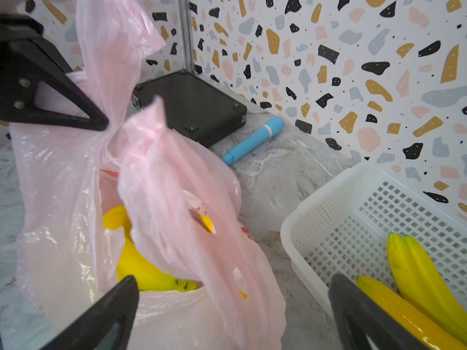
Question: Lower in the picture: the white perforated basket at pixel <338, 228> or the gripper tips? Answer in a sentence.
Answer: The gripper tips are lower in the picture.

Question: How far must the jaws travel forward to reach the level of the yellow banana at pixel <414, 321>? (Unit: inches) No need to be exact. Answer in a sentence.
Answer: The gripper's remaining advance to be level with the yellow banana at pixel <414, 321> is 3 inches.

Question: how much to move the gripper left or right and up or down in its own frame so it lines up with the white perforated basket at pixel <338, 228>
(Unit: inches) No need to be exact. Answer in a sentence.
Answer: Aligning the claw with the white perforated basket at pixel <338, 228> in the gripper's frame takes 8 inches to the right and 7 inches down.

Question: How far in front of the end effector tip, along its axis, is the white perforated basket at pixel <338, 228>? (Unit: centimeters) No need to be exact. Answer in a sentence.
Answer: The axial distance from the jaws to the white perforated basket at pixel <338, 228> is 25 centimeters.

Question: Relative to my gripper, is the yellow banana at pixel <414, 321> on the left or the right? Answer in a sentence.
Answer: With the gripper as reference, the yellow banana at pixel <414, 321> sits to the right.

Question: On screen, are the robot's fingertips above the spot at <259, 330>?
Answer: Yes.

